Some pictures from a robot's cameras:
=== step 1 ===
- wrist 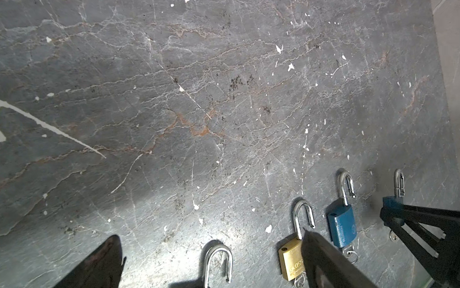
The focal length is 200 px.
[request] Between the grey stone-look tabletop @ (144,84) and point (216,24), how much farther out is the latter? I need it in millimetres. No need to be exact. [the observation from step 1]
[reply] 36mm
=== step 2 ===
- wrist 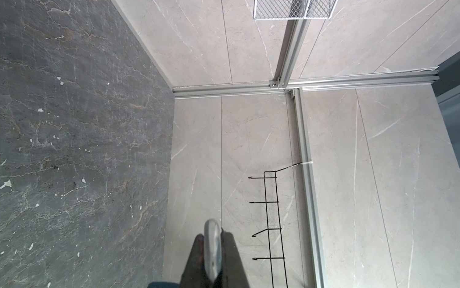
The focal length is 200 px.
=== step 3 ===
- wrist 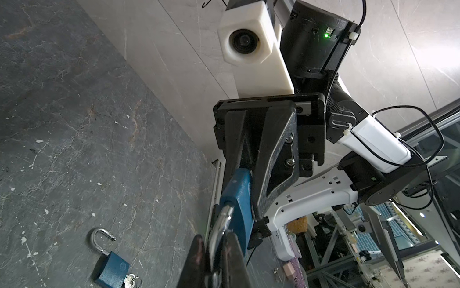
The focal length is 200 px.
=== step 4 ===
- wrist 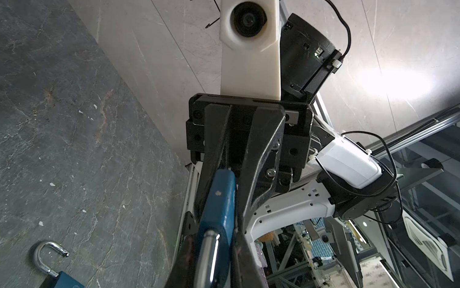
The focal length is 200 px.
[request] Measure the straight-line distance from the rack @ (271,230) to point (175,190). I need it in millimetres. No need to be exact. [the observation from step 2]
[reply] 353mm
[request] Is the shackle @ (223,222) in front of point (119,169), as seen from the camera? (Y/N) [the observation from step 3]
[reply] Y
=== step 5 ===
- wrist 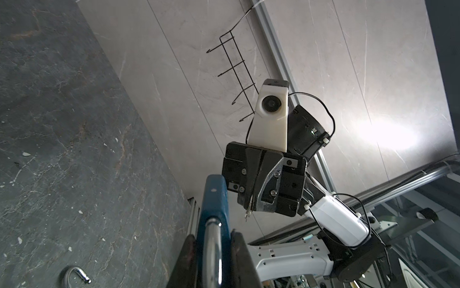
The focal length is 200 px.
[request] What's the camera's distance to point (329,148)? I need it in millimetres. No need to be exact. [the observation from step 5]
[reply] 758mm
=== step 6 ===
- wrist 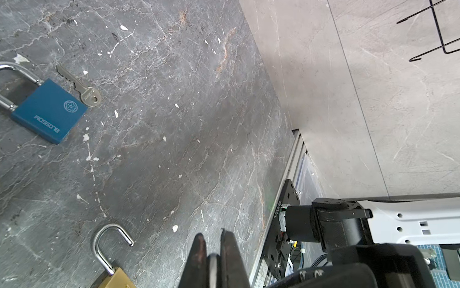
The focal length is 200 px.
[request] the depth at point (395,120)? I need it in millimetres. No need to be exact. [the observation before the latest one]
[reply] 743mm
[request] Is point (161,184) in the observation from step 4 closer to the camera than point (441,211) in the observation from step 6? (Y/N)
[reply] N
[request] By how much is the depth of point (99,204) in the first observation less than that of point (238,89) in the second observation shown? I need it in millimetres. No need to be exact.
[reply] 663mm
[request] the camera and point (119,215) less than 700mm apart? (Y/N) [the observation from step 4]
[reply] Y
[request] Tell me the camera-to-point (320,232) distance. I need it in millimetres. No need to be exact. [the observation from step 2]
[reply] 668mm
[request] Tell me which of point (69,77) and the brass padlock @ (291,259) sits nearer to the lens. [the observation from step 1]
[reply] Point (69,77)
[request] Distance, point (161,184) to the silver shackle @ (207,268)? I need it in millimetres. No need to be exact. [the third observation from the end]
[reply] 476mm
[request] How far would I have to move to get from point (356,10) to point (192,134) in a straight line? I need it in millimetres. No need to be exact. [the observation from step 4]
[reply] 652mm
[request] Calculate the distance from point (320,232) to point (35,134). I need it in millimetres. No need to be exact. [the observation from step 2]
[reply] 724mm
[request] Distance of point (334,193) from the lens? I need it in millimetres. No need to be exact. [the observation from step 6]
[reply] 733mm
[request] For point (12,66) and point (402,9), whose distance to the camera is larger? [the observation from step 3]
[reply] Point (402,9)
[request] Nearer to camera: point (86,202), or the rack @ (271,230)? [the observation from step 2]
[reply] Point (86,202)
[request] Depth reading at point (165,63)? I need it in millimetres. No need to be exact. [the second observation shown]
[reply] 654mm
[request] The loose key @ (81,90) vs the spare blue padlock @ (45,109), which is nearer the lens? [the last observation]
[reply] The spare blue padlock
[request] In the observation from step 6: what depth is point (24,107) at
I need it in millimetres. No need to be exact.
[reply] 135mm
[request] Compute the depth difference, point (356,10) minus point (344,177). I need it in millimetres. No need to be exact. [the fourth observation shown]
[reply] 197mm
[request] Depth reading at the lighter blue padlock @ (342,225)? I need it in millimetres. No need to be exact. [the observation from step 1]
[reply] 255mm
